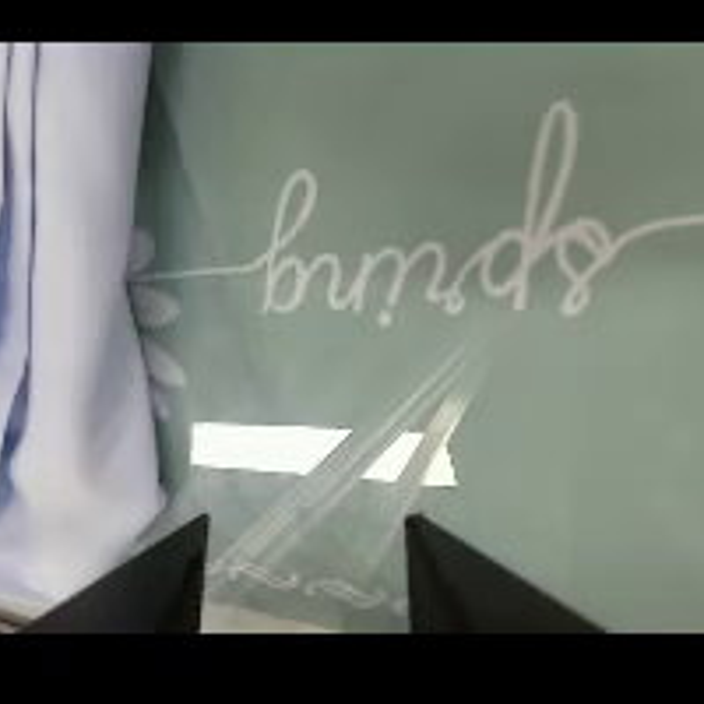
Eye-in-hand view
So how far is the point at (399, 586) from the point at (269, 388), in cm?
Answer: 8.1 centimetres
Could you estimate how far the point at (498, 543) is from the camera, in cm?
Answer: 23.9 centimetres
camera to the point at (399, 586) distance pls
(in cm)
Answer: 27.1 centimetres
